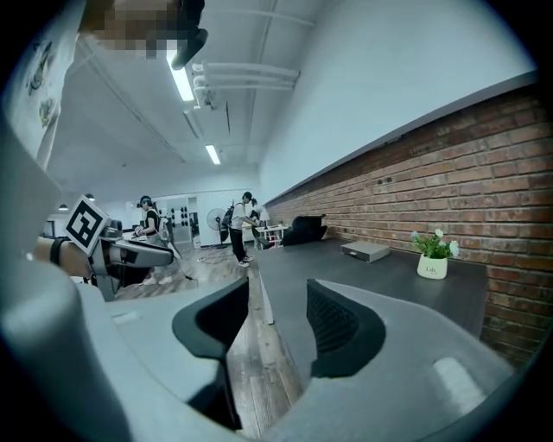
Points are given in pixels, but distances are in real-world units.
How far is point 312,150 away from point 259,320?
5.797 feet

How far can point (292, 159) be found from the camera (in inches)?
68.43

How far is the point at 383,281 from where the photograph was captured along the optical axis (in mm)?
381

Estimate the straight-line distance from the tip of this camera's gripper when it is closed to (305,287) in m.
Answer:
0.44

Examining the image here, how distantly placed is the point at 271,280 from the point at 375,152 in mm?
1002

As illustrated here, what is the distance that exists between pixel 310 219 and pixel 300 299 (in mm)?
809

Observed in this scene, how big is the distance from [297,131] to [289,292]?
1.72 metres

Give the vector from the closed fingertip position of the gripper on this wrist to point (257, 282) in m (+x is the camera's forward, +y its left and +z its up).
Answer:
(1.745, 0.270, -0.957)

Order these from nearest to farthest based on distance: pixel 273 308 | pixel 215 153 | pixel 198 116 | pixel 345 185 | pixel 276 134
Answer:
pixel 273 308, pixel 345 185, pixel 198 116, pixel 276 134, pixel 215 153

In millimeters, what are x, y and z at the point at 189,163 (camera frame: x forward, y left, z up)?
(3829, 2952, 1797)

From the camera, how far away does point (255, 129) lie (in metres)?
2.71

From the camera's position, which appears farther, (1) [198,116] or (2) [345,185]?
(1) [198,116]

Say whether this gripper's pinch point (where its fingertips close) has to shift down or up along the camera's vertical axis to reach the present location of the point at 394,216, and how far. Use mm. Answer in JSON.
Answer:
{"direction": "up", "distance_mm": 52}

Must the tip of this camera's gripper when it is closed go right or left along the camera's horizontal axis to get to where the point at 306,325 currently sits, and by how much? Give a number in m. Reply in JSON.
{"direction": "right", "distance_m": 0.084}

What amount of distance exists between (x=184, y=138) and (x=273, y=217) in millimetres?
3111

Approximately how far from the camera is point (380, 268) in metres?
0.48

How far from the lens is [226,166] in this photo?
4285 mm

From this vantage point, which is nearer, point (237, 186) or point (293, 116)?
point (293, 116)

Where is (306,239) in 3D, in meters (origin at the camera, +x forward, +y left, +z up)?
(1.177, -0.276, -0.215)

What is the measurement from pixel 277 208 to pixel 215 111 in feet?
7.83

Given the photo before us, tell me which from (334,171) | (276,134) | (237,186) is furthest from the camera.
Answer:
(237,186)

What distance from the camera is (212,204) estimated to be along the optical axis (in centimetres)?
419.3

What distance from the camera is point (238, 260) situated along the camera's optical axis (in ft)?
8.81

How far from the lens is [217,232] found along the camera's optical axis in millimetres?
4251

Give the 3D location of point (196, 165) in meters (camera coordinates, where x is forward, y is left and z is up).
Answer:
(3.948, 2.739, 1.753)

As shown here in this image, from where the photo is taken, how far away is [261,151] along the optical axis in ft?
12.42

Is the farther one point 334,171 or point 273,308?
point 334,171
